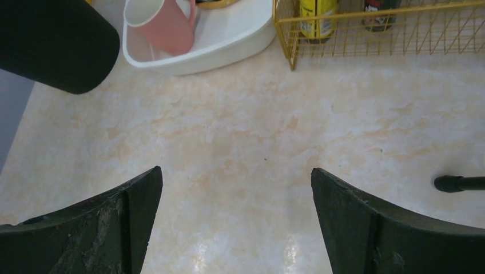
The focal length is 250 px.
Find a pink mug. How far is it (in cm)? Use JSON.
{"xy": [155, 17], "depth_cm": 36.8}
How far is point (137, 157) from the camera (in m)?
0.444
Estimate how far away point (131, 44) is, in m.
0.422
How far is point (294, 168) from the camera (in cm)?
34.0
